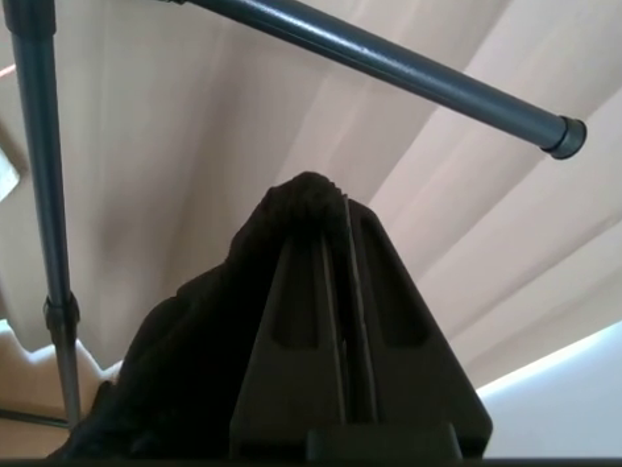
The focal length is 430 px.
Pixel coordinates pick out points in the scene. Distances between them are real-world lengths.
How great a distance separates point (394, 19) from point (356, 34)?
289 millimetres

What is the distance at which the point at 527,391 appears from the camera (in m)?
1.044

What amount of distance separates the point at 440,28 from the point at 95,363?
1152 millimetres

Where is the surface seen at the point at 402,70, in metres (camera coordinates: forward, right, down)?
(0.215, 0.046, -0.082)

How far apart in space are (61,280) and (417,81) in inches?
13.58

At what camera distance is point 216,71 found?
514 millimetres

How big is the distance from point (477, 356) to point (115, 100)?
0.969 meters

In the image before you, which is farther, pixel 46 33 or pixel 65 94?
pixel 65 94

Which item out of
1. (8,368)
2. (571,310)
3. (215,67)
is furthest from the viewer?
(8,368)

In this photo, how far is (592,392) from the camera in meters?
0.894

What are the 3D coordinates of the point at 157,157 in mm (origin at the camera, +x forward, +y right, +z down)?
(615, -220, -110)

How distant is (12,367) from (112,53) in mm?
966

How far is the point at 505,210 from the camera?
2.163ft

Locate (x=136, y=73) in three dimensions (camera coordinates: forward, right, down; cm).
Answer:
(50.0, -20.5, -19.0)

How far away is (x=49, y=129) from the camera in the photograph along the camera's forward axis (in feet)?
0.844

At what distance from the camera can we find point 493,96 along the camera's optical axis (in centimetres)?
23.0

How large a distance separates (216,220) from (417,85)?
549 millimetres

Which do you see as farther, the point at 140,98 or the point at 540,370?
the point at 540,370

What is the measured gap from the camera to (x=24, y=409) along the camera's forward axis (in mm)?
1027

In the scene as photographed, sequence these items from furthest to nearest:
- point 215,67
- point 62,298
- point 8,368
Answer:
point 8,368 > point 215,67 > point 62,298

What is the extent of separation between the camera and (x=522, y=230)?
0.691 m

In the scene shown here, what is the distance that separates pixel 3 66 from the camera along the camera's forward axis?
50.2 centimetres

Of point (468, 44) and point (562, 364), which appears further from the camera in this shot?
point (562, 364)
